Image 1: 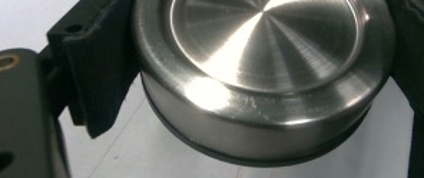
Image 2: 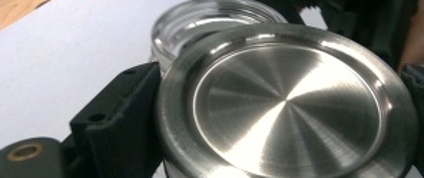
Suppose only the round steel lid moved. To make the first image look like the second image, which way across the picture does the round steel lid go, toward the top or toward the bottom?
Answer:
toward the bottom
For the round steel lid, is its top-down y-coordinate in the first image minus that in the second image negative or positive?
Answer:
negative
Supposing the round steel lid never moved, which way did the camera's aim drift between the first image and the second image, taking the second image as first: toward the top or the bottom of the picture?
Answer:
the bottom
